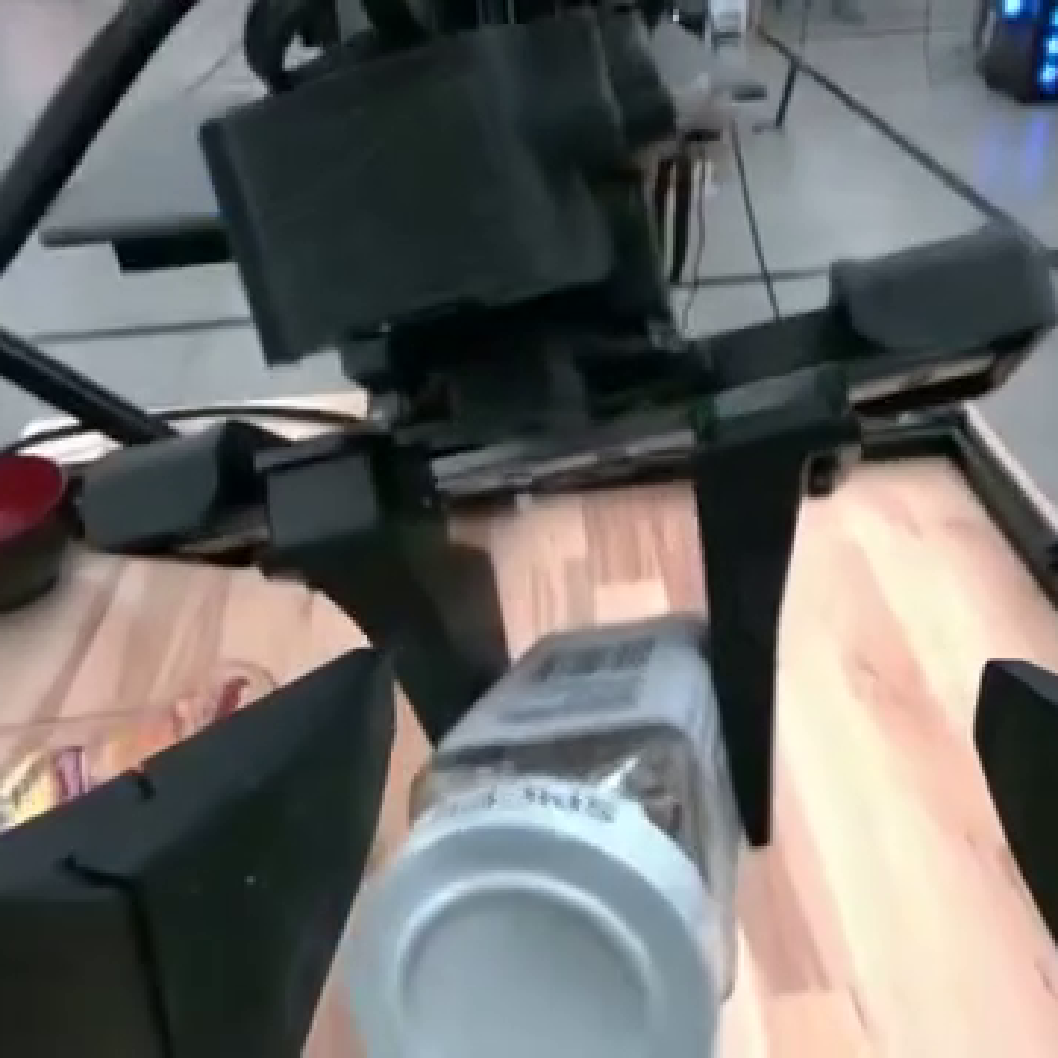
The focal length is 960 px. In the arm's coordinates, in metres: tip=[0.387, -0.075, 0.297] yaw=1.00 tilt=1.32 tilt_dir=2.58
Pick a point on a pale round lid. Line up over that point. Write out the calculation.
Pale round lid: pixel (527, 953)
Where the gripper would land: (693, 807)
Gap right in the picture ≈ -0.020 m
Gap up in the picture ≈ -0.017 m
Picture right, in the arm's axes = (cos(yaw), sin(yaw)) = (cos(1.00), sin(1.00)) = (0.540, 0.841)
Picture up, in the arm's axes = (-sin(yaw), cos(yaw)) = (-0.841, 0.540)
Move = gap right × picture right + gap up × picture up = -0.020 × (0.540, 0.841) + (-0.017) × (-0.841, 0.540) = (0.003, -0.026) m
Target = tip + move = (0.387, -0.075) + (0.003, -0.026) = (0.390, -0.101) m
Length of the move = √(0.003² + (-0.026)²) = 0.026 m
Lined up before the move (within 0.02 m)? 0.026 ≥ 0.02, so no
